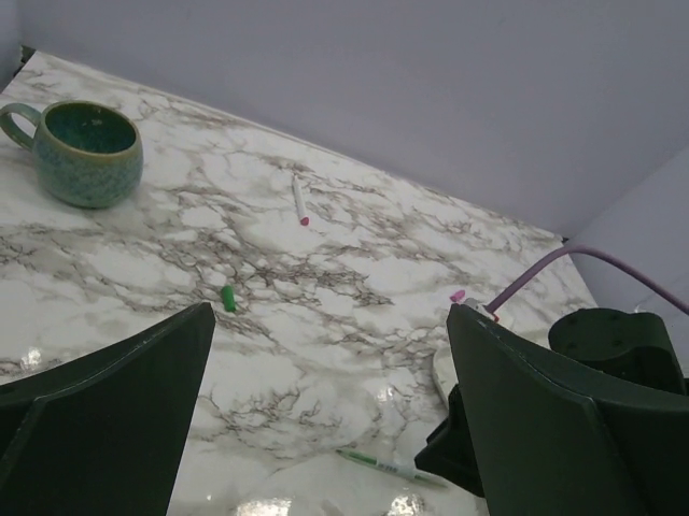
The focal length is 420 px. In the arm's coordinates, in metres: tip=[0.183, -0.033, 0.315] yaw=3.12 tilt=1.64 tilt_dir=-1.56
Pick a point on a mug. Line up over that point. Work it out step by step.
Mug: pixel (70, 153)
Where the gripper would land: (174, 514)
Offset right in the picture ≈ -0.197 m
Offset up in the picture ≈ 0.282 m
Picture right, in the arm's axes = (cos(yaw), sin(yaw)) = (cos(3.12), sin(3.12)) = (-1.000, 0.022)
Picture up, in the arm's axes = (-sin(yaw), cos(yaw)) = (-0.022, -1.000)
Move = offset right × picture right + offset up × picture up = -0.197 × (-1.000, 0.022) + 0.282 × (-0.022, -1.000) = (0.191, -0.286) m
Target = tip + move = (0.183, -0.033) + (0.191, -0.286) = (0.374, -0.319) m
Distance to move = √(0.191² + (-0.286)²) = 0.344 m
Lined up already (within 0.02 m)? 0.344 ≥ 0.02, so no
